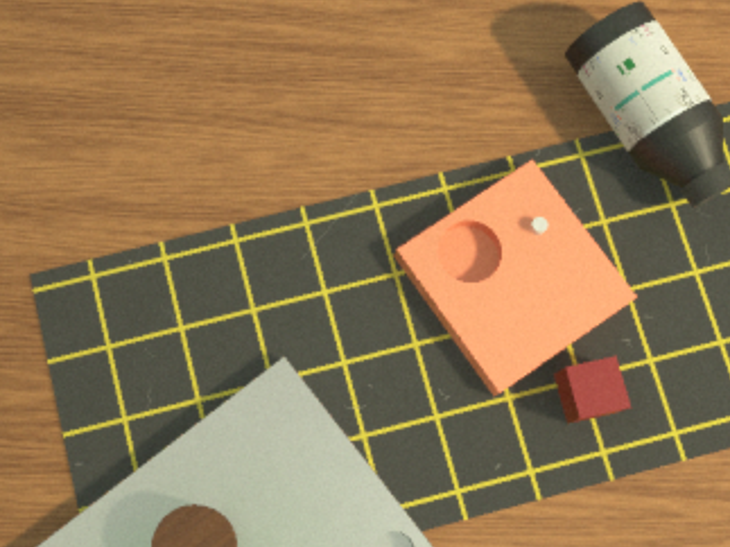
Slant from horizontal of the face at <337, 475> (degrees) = 0
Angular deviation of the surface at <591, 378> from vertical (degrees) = 90
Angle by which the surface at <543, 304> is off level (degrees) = 0
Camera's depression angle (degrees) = 76
